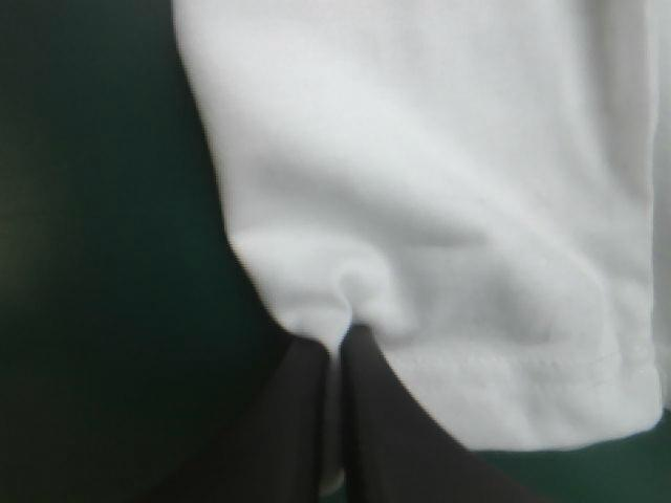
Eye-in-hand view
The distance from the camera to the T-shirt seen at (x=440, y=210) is 12.0 centimeters.
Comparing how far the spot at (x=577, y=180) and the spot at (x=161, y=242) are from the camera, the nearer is the spot at (x=161, y=242).
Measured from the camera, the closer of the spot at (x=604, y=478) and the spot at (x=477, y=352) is the spot at (x=477, y=352).
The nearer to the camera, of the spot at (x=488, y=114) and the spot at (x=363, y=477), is the spot at (x=363, y=477).
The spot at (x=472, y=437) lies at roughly 13.6 centimeters from the camera.
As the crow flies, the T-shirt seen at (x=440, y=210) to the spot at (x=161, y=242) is 6.3 centimeters.
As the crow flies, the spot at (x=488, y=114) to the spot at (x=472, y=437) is 8.3 centimeters.
